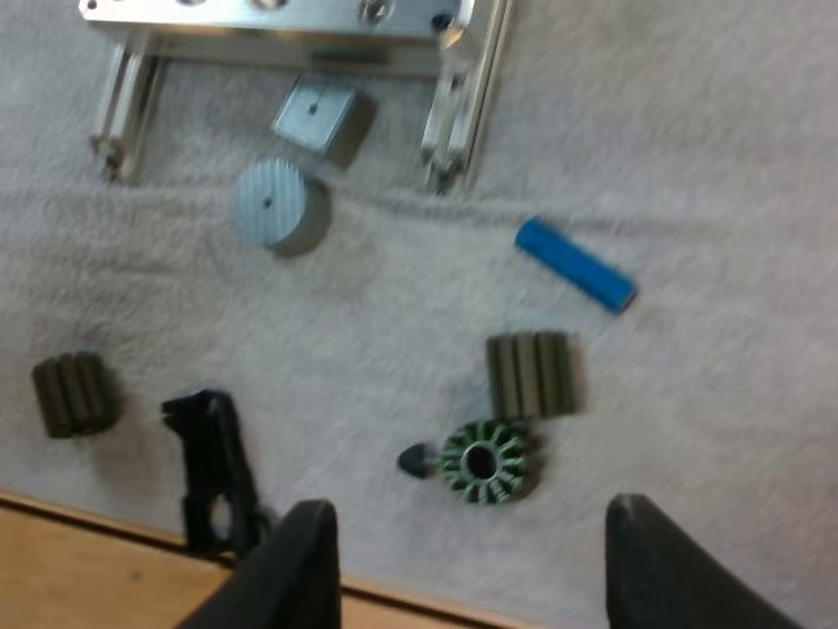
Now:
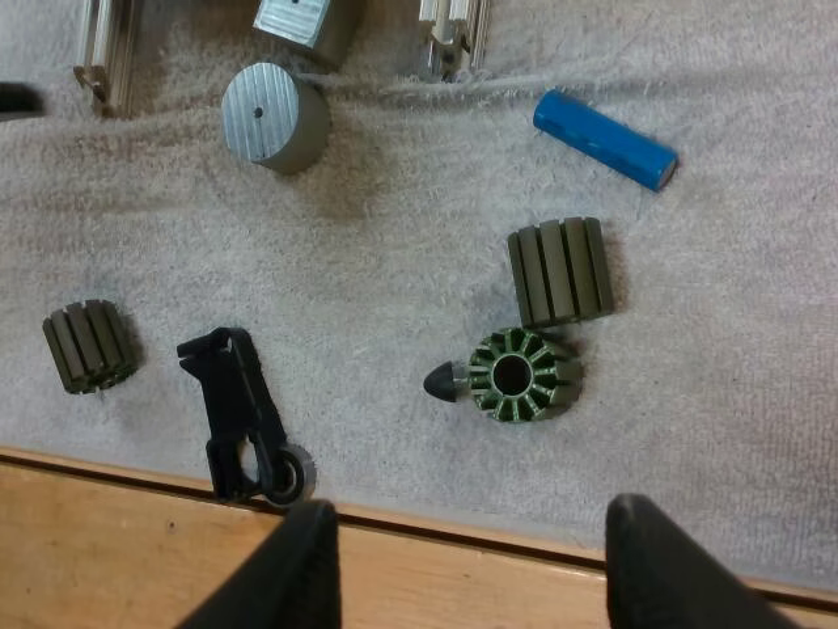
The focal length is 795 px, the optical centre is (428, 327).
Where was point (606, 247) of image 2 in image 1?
[571, 357]
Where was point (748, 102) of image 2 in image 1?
[699, 251]
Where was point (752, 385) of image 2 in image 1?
[689, 491]
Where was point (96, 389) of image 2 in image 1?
[74, 436]
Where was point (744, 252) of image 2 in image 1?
[686, 375]
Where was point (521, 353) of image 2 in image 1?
[492, 443]
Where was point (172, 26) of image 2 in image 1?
[189, 110]
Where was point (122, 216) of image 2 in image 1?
[119, 276]
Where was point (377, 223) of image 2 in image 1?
[365, 311]
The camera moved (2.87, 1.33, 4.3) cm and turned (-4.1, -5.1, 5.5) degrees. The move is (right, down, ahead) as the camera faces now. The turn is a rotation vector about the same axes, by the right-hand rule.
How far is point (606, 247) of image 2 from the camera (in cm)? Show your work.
Same point in image 1: (571, 357)
Lens distortion: small
Corrected for the turn = (571, 357) rotated by (4.1, 5.1, -5.5) degrees = (645, 283)
Parallax in x = 645 - 606 = 39 px
Pixels from centre = 645 - 428 = 217 px
Depth = (focal length * move right - pixels from centre * move ahead) / parallax = (795 * 2.87 - 217 * 4.3) / 39 = (2281.65 - 933.1) / 39 = 1348.55 / 39 = 34.6 cm
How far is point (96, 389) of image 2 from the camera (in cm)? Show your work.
Same point in image 1: (74, 436)
Lens distortion: small
Corrected for the turn = (74, 436) rotated by (4.1, 5.1, -5.5) degrees = (167, 404)
Parallax in x = 167 - 96 = 71 px
Pixels from centre = 167 - 428 = -261 px
Depth = (focal length * move right - pixels from centre * move ahead) / parallax = (795 * 2.87 - (-261) * 4.3) / 71 = (2281.65 - (-1122.3)) / 71 = 3403.95 / 71 = 47.9 cm
